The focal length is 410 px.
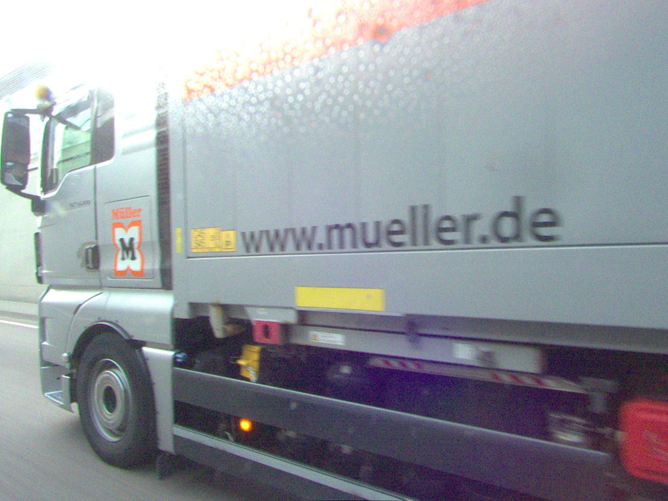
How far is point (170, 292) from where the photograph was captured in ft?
8.45

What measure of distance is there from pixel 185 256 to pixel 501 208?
1.83 meters

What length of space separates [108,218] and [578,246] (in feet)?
10.1

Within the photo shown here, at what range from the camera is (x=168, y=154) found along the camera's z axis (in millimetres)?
2595

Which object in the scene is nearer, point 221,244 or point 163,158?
point 221,244

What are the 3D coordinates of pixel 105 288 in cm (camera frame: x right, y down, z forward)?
(-169, 27, 313)

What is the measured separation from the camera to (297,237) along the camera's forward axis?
2.07m

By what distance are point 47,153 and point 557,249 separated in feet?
13.7

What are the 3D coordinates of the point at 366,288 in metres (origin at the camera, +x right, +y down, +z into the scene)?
(0.15, 0.17, 1.82)

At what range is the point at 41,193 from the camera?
392 cm

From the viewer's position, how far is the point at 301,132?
80.5 inches

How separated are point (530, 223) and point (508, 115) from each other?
1.18ft

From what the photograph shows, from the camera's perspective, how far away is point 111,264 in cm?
312

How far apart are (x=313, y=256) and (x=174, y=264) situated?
1079mm

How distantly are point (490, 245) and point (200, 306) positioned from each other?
5.51 ft

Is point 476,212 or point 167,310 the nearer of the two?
point 476,212

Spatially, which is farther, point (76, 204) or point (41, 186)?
point (41, 186)

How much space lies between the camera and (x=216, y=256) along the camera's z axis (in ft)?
7.71

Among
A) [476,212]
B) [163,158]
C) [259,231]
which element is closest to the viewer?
[476,212]

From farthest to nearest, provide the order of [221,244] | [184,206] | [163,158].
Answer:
[163,158]
[184,206]
[221,244]

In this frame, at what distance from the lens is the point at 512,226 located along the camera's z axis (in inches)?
54.6

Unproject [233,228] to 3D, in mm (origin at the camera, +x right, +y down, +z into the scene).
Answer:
(-552, -118, 2294)

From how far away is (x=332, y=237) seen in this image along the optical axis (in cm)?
195
